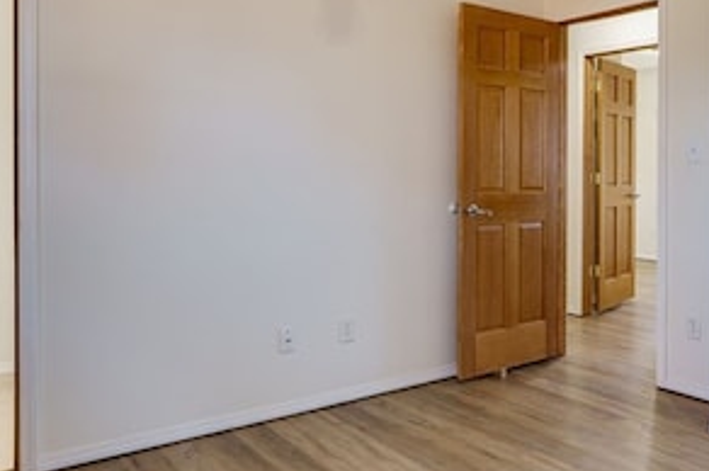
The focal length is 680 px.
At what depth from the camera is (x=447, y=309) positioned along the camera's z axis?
161 inches

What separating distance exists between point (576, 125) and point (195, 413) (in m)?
3.67

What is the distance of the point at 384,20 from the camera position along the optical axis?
3.71m

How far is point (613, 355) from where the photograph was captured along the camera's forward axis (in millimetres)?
4355

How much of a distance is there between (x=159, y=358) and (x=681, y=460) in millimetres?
2329

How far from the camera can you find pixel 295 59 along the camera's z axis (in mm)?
3476

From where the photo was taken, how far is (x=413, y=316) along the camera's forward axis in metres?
3.98

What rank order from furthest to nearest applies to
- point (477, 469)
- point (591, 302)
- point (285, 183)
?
1. point (591, 302)
2. point (285, 183)
3. point (477, 469)

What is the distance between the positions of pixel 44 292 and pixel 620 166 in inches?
180

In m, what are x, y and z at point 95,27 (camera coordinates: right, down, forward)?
(-1.05, -0.88, 3.03)

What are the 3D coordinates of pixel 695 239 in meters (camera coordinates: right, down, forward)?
(1.87, 0.03, 3.43)

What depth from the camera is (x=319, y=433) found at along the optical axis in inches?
132

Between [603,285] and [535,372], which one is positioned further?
[603,285]

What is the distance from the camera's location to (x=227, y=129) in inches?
131

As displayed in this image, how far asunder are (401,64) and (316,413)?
76.0 inches

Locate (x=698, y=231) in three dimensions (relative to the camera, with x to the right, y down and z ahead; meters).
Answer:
(1.88, -0.01, 3.41)

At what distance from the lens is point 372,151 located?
3750 millimetres

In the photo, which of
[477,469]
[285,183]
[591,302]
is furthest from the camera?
[591,302]

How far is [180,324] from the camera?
3317 mm

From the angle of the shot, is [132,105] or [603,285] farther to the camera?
[603,285]

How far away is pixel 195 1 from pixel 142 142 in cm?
69

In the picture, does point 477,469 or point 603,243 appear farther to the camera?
point 603,243

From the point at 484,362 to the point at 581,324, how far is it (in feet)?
5.41
